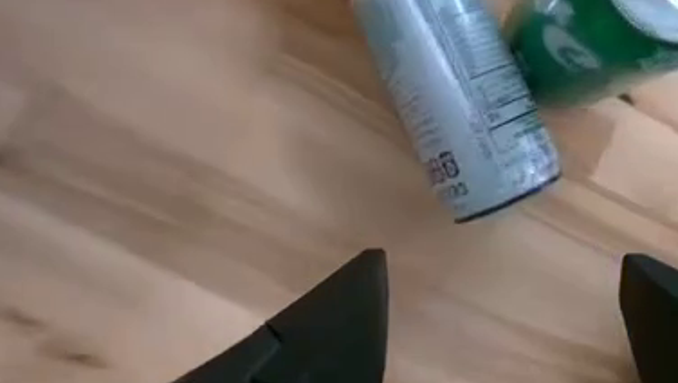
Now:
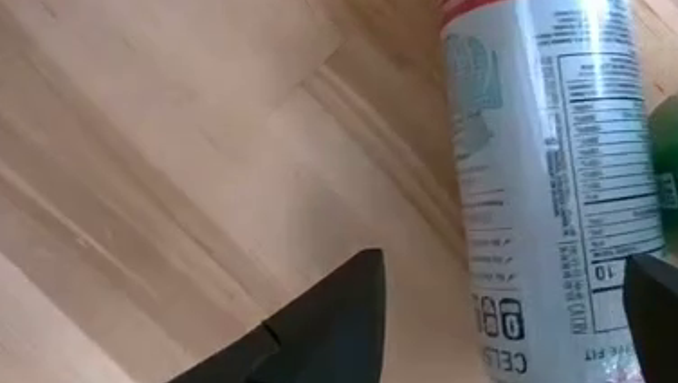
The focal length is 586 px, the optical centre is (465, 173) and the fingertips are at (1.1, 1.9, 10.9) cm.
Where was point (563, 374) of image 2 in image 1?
[488, 186]
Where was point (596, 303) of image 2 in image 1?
[495, 136]
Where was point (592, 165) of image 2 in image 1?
[467, 55]
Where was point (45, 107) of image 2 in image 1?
[97, 136]
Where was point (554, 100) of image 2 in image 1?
[432, 23]
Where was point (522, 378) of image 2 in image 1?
[466, 198]
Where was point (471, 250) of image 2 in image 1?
[412, 136]
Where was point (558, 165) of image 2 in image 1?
[446, 62]
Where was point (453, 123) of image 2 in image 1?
[374, 59]
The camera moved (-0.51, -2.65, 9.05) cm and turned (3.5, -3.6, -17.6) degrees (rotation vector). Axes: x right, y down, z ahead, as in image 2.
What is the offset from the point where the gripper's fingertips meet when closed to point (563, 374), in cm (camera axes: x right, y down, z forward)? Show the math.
Match in image 1: (488, 186)
Lens distortion: small
With the camera's turn undone = (488, 186) rotated by (-3.5, 3.6, 17.6) degrees = (514, 234)
Shift in y = 234 − 374 = -140 px
Pixels from centre = 234 − 173 = 61 px
Depth = (focal length × move down − pixels from centre × move ahead) ÷ shift = (586 × (-2.65) − 61 × 9.05) ÷ (-140) = (-1552.9 − 552.05) ÷ (-140) = -2104.95 ÷ (-140) = 15.0 cm
Right of the camera = (x − centre x) × depth ÷ focal length = (563 − 465) × 15.0 ÷ 586 = 2.5 cm
Down from the camera = (y − centre y) × depth ÷ focal length = (374 − 173) × 15.0 ÷ 586 = 5.1 cm
Offset = (right, down, depth) − fingertips = (2.5, 5.1, 15.0) − (1.1, 1.9, 10.9) = (1.4, 3.2, 4.1) cm
Between the fingers? no
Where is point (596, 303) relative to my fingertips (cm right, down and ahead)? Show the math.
Match in image 1: (495, 136)
Lens distortion: small
With the camera's turn undone = (495, 136) rotated by (-3.5, 3.6, 17.6) degrees = (536, 188)
Shift in y = 188 − 303 = -115 px
Pixels from centre = 188 − 173 = 15 px
Depth = (focal length × move down − pixels from centre × move ahead) ÷ shift = (586 × (-2.65) − 15 × 9.05) ÷ (-115) = (-1552.9 − 135.75) ÷ (-115) = -1688.65 ÷ (-115) = 14.7 cm
Right of the camera = (x − centre x) × depth ÷ focal length = (596 − 465) × 14.7 ÷ 586 = 3.3 cm
Down from the camera = (y − centre y) × depth ÷ focal length = (303 − 173) × 14.7 ÷ 586 = 3.3 cm
Offset = (right, down, depth) − fingertips = (3.3, 3.3, 14.7) − (1.1, 1.9, 10.9) = (2.2, 1.4, 3.8) cm
Between the fingers? no
